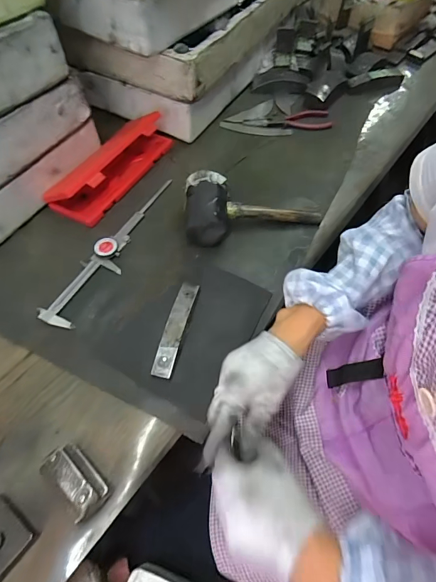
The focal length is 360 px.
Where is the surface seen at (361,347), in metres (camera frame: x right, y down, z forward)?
(0.186, 0.070, 0.460)

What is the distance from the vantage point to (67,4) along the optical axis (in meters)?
0.582

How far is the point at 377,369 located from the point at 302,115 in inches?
24.50

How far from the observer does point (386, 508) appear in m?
0.425

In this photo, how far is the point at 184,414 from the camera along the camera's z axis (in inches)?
18.79

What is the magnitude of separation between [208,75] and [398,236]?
47.9 cm

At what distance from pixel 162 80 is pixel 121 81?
0.349ft

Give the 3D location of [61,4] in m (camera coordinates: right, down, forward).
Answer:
(-0.269, -0.497, 0.590)

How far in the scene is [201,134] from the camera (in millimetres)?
745

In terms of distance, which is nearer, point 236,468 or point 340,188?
point 236,468

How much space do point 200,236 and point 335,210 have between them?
0.875ft

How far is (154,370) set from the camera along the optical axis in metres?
0.470

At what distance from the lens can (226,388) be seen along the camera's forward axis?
38.0 centimetres

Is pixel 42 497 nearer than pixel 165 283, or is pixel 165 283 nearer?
pixel 42 497

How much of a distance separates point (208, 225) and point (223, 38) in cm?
38.6

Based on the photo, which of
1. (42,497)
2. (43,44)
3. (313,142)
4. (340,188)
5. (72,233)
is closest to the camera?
(42,497)

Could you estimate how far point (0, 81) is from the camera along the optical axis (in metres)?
0.465

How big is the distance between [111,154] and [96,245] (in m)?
0.170

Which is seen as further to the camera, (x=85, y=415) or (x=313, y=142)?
(x=313, y=142)

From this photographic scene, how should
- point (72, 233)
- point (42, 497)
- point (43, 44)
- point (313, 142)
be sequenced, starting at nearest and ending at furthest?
1. point (42, 497)
2. point (43, 44)
3. point (72, 233)
4. point (313, 142)

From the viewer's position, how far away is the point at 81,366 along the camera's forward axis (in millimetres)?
502

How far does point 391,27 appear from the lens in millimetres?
935

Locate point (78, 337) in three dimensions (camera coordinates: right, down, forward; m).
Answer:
(-0.194, 0.062, 0.519)
